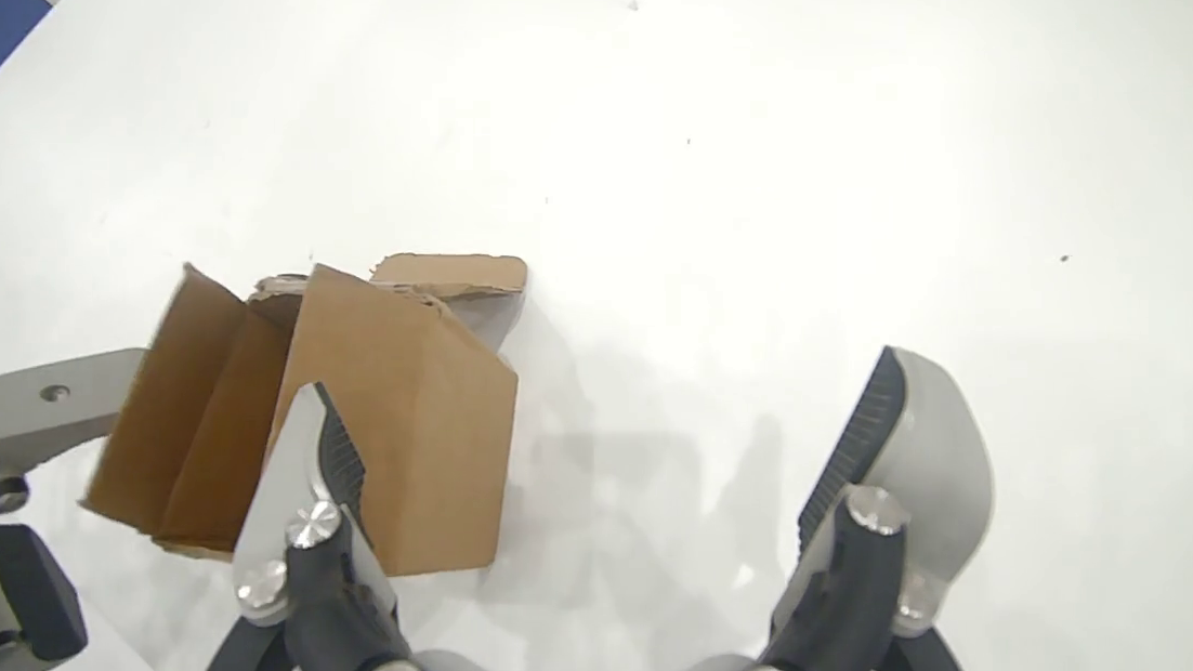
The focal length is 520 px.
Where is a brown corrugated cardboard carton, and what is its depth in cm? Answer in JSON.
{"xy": [427, 403], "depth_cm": 16.0}
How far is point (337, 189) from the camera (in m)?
0.286
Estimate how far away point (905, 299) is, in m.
0.218
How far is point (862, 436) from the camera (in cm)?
8.8
